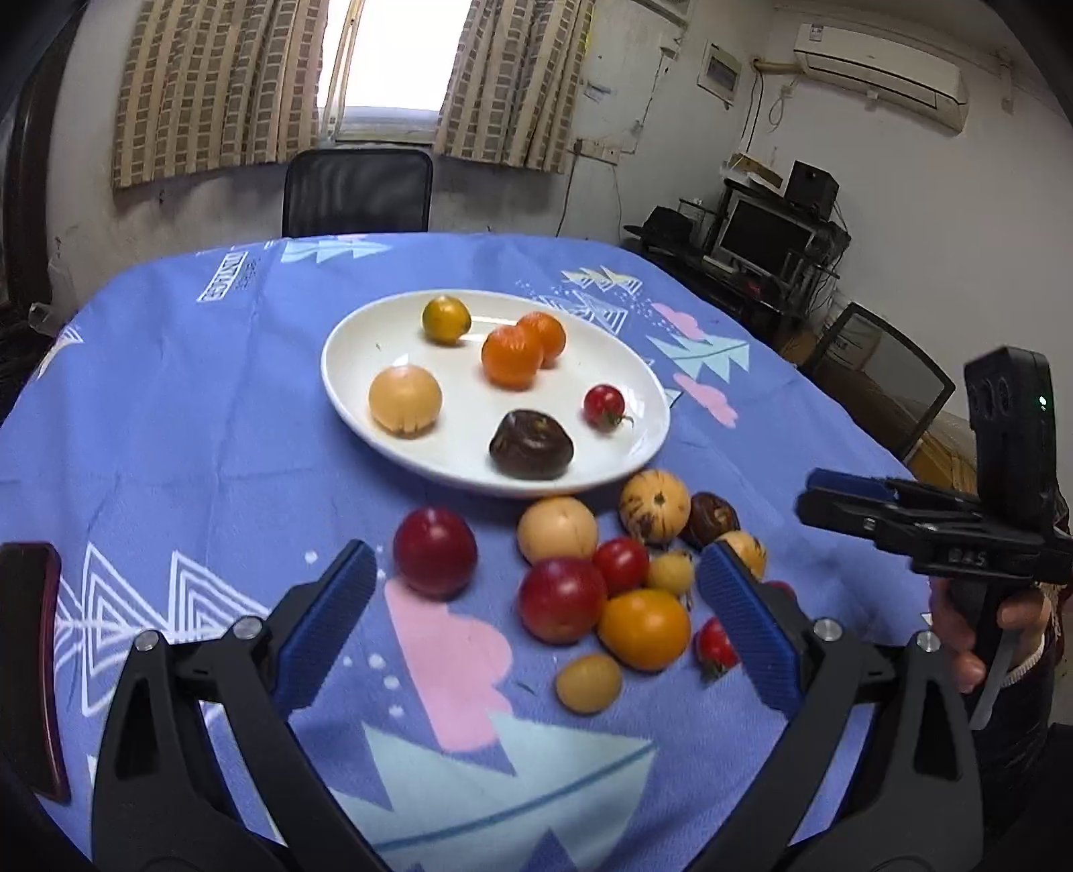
Between the white plate and the orange fruit near <642, 628>, the lens is nearest to the orange fruit.
Between the yellow fruit near <444, 319> and the monitor, the lens is nearest to the yellow fruit.
For the yellow fruit near <444, 319>, the width is forty millimetres.
